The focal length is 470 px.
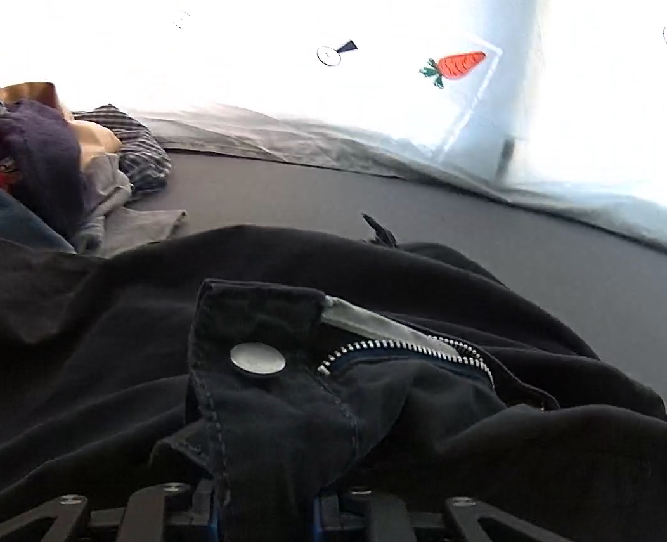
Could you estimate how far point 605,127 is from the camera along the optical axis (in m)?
0.490

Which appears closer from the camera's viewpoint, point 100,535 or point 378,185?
point 100,535

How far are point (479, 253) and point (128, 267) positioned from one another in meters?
0.327

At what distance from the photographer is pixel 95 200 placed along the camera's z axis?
424mm

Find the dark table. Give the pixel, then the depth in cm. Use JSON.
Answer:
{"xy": [584, 250], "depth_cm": 50.3}

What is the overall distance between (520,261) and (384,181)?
19.3cm

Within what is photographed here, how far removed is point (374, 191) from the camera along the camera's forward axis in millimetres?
545

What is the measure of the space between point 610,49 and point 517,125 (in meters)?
0.159

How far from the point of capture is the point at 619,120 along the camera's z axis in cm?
47.9

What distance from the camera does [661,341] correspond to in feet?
1.281

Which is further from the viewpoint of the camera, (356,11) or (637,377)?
(356,11)

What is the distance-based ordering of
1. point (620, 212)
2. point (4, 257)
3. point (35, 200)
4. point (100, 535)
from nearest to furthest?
point (100, 535), point (4, 257), point (35, 200), point (620, 212)

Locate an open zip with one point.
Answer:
(411, 347)

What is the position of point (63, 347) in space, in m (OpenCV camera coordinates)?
(-0.180, 0.046, 0.276)

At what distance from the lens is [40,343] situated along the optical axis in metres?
0.267

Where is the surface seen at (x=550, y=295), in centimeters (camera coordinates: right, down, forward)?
(20.9, 1.5, 42.2)

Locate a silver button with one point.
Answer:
[259,360]

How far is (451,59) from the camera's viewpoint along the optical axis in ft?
1.608

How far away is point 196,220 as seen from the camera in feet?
1.548

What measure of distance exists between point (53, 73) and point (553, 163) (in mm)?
699
